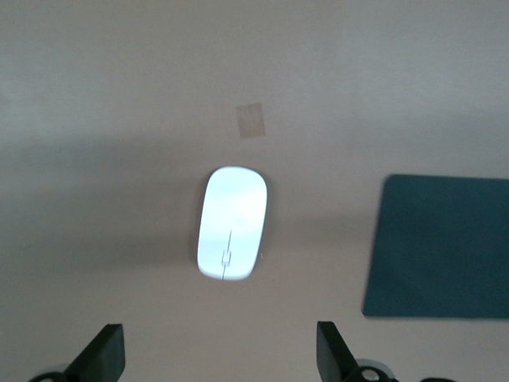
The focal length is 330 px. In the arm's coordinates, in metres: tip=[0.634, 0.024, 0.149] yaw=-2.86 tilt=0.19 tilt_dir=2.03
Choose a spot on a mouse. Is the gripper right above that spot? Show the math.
Mouse: pixel (232, 222)
Going straight down, the gripper lands at: (225, 224)
Error right in the image ≈ 0.007 m
Error up in the image ≈ 0.002 m
Image right, in the arm's axes = (cos(yaw), sin(yaw)) = (cos(-2.86), sin(-2.86)) = (-0.961, -0.278)
Image up, in the arm's axes = (-sin(yaw), cos(yaw)) = (0.278, -0.961)
Move = error right × image right + error up × image up = 0.007 × (-0.961, -0.278) + 0.002 × (0.278, -0.961) = (-0.006, -0.004) m
Goal = tip + move = (0.634, 0.024) + (-0.006, -0.004) = (0.628, 0.020) m
Distance to move = √((-0.006)² + (-0.004)²) = 0.007 m
Lined up (within 0.02 m)? 0.007 < 0.02, so yes
